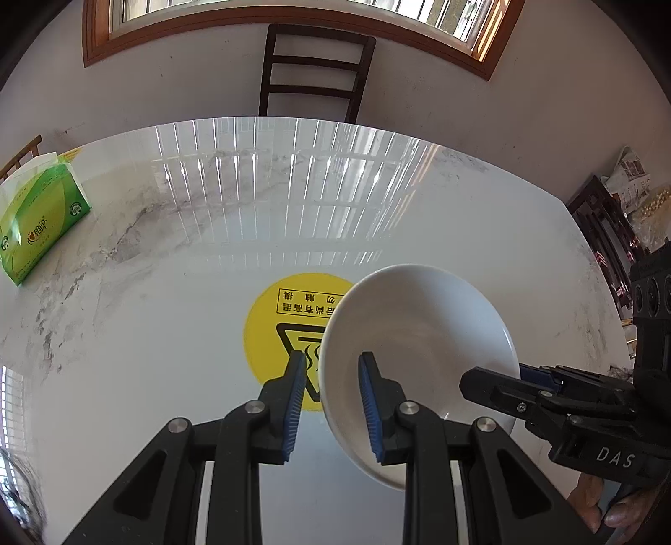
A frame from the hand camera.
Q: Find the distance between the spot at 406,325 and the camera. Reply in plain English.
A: That's 0.15m.
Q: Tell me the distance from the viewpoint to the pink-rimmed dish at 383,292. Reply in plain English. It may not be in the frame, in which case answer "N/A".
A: N/A
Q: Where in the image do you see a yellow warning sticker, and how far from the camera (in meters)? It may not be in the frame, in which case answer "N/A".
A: 285,306, 0.18m
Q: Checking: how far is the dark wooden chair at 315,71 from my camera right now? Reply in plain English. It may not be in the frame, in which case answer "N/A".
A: Looks like 0.62m.
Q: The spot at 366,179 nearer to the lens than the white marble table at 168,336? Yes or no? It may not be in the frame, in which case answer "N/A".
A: No.
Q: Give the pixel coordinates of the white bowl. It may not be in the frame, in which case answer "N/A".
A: 420,319
